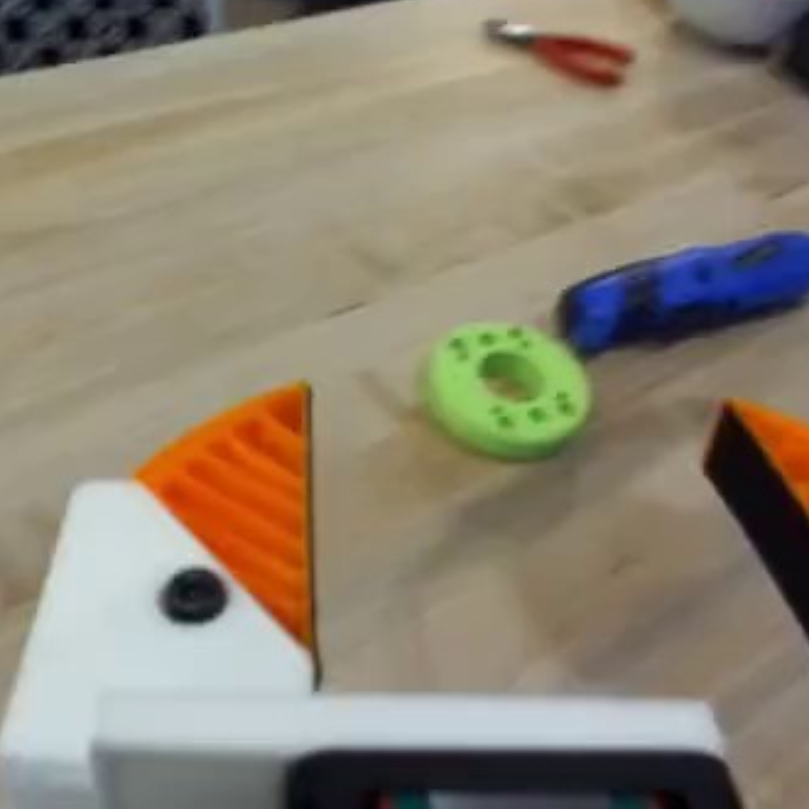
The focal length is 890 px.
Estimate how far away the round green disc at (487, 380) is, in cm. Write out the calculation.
True span ≈ 8.5 cm
Edge pixels: (431, 353), (576, 425)
Span in pixels = √((576 − 431)² + (425 − 353)²) = 162 px
Depth = focal length × true span ÷ span in pixels = 890 × 8.5 ÷ 162 = 46.7 cm
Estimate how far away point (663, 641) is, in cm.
41.9
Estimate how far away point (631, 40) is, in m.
0.813
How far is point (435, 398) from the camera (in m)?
0.481
